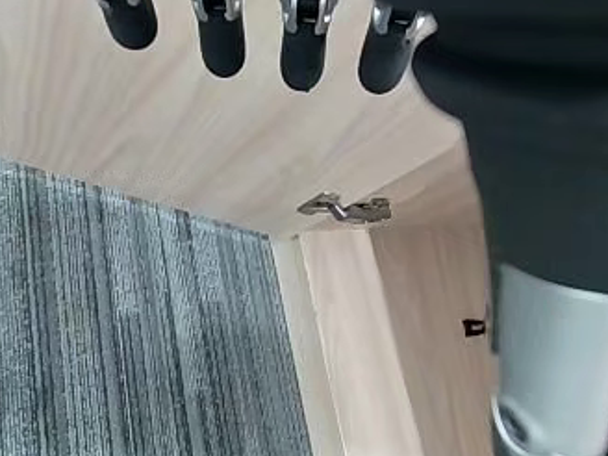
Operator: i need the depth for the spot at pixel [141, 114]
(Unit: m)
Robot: 0.461
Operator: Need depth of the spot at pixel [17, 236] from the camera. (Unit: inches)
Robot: 22.4
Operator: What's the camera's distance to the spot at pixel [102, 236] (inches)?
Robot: 24.2
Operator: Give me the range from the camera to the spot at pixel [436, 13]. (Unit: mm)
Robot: 78
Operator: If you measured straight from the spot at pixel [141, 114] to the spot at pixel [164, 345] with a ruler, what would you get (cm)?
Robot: 26.9
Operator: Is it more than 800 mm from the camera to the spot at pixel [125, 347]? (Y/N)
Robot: N
